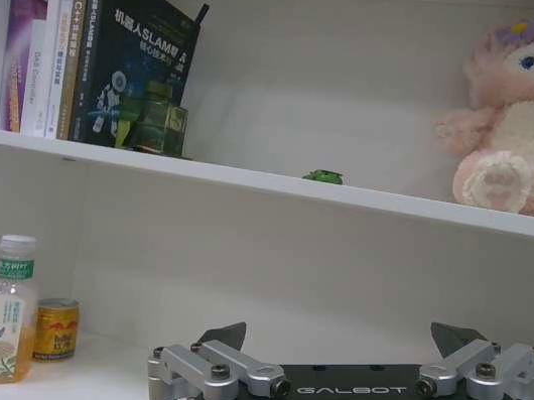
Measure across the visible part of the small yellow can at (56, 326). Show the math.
Real size ~ 9.7 cm
Edges: (53, 360), (60, 299)
Size in the image = sqrt((60 - 53)**2 + (360 - 299)**2) = 61 px
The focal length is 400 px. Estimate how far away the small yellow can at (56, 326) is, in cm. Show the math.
Distance = focal length * real size / size in the image = 400 * 9.7 / 61 = 63.6 cm
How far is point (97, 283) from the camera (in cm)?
77.2
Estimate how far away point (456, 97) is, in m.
0.615
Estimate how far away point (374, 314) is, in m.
0.657
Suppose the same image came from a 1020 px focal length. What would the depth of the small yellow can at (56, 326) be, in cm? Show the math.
Distance = focal length * real size / size in the image = 1020 * 9.7 / 61 = 162.2 cm
